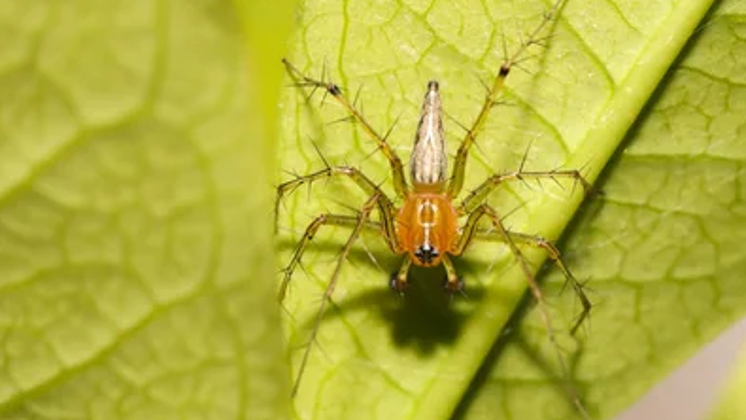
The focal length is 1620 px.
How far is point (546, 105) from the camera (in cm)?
7.1
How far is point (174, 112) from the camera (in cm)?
5.4
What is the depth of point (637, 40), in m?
0.069
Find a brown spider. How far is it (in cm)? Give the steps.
Pixel: (433, 203)
Opposite edges: (282, 184), (580, 286)
Apparent span = sqrt((580 - 282)**2 + (286 - 184)**2) = 315 px
Physical span ~ 1.6 cm
Distance = focal length * physical span / apparent span = 1620 * 1.6 / 315 = 8.2 cm
